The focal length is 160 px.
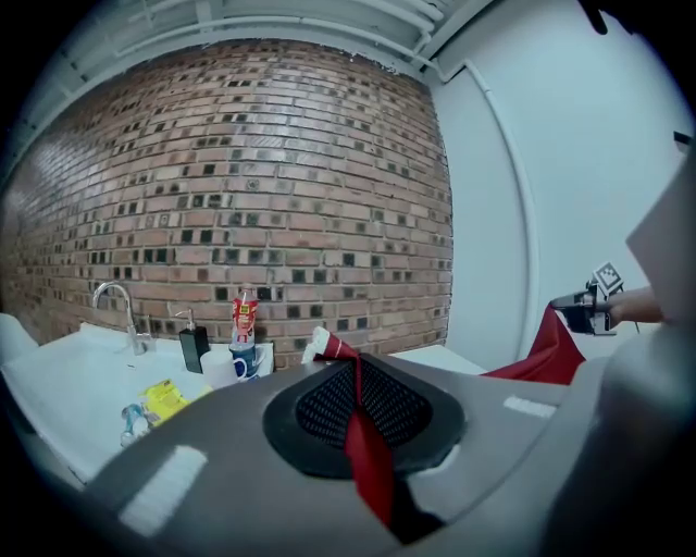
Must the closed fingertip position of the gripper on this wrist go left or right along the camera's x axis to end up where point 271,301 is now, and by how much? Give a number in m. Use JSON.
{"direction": "left", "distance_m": 0.273}

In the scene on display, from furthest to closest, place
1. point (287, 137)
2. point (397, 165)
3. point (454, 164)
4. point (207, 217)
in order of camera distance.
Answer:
point (454, 164)
point (397, 165)
point (287, 137)
point (207, 217)

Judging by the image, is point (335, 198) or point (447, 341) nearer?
point (335, 198)

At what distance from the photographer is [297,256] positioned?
52.6cm

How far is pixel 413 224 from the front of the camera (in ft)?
2.242

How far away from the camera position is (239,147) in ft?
1.395

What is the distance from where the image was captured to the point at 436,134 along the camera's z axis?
73.1 cm

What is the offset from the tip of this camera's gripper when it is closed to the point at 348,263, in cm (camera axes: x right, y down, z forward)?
(-2.0, -9.9, 48.0)

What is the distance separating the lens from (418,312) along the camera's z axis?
28.27 inches

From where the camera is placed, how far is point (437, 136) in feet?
2.407

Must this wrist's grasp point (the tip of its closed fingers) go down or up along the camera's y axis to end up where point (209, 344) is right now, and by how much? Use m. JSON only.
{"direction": "down", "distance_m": 0.175}

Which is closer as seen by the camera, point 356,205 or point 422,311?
point 356,205

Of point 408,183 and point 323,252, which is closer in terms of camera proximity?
point 323,252

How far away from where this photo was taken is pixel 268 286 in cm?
49.9

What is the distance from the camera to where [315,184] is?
531mm

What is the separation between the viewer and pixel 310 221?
0.534 metres

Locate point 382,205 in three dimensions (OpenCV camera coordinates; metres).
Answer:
(0.122, -0.287, 0.625)

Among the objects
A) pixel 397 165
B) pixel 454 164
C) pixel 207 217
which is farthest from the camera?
pixel 454 164

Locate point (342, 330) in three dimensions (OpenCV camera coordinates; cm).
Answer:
(-3.7, 20.1, 59.5)

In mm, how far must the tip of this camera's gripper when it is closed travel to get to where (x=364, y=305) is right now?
516

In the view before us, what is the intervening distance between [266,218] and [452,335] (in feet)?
3.262

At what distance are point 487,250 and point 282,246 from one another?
83.1 cm

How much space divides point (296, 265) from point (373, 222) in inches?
13.04

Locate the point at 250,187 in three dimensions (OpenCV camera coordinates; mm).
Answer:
(-336, -295, 456)

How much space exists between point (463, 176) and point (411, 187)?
326mm

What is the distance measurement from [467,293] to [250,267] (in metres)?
0.919

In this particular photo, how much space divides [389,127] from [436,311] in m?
0.937
